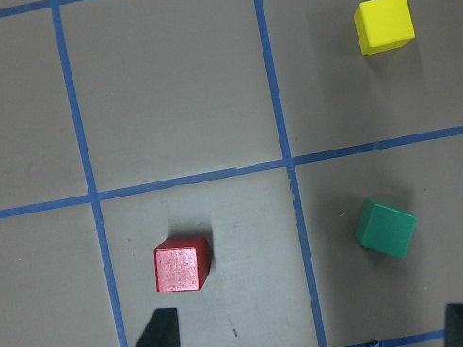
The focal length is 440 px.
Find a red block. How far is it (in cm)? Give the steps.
Pixel: (181, 258)
Endpoints: (155, 266), (209, 262)
Size in pixels = √((209 − 155)² + (266 − 262)²) = 54 px
Actual size ≈ 6.3 cm
Depth = focal length × actual size ÷ size in pixels = 440 × 6.3 ÷ 54 = 51.3 cm
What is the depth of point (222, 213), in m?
0.525
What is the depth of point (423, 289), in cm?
52.5
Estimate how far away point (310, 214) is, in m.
0.523
